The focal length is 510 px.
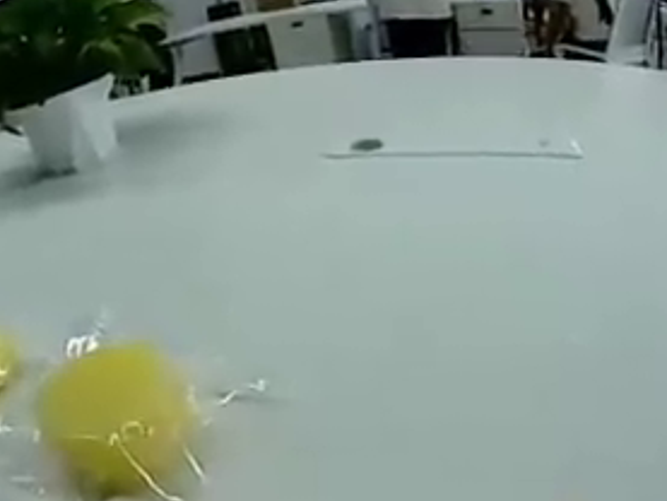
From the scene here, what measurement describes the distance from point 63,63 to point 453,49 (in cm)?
264.7

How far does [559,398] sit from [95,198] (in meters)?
0.555

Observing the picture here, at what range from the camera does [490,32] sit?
111.38 inches

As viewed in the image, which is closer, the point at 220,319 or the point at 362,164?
the point at 220,319

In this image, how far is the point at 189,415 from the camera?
0.787 feet

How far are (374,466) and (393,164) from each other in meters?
0.367

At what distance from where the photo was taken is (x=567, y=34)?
2.219 metres

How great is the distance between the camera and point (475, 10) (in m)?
2.773

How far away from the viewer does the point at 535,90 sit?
0.768m

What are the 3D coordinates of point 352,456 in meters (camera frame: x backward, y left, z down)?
(-0.231, -0.012, 0.098)

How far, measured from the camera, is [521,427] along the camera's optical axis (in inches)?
9.25

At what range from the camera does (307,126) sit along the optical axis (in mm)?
695

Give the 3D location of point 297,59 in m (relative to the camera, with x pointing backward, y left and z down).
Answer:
(-3.162, 0.184, -1.254)

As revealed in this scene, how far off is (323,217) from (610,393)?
282mm

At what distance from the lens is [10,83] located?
604 millimetres

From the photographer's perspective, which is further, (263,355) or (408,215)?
(408,215)

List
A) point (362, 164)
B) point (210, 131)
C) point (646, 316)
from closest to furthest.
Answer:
point (646, 316), point (362, 164), point (210, 131)

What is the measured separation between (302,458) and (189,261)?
8.99 inches

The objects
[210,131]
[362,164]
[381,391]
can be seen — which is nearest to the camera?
[381,391]

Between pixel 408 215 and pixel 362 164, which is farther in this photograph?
pixel 362 164

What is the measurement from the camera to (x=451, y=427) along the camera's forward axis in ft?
0.789

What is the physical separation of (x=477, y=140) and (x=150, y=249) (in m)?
0.387

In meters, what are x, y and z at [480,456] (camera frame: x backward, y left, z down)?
(-0.223, -0.075, 0.094)
